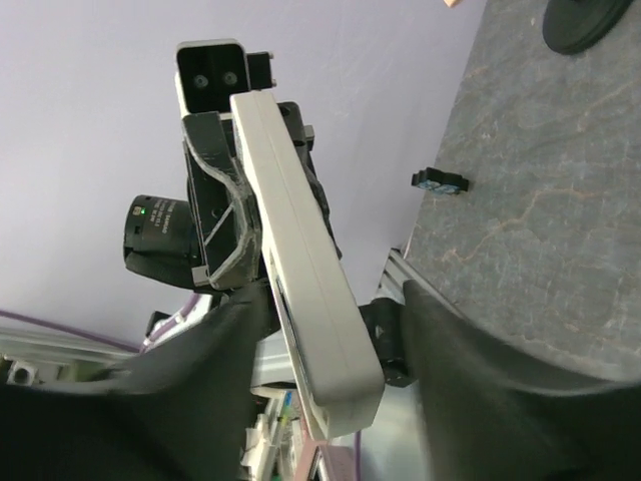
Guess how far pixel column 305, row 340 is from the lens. 119 millimetres
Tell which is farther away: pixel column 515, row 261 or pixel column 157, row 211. pixel column 515, row 261
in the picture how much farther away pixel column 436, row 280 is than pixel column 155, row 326 106 millimetres
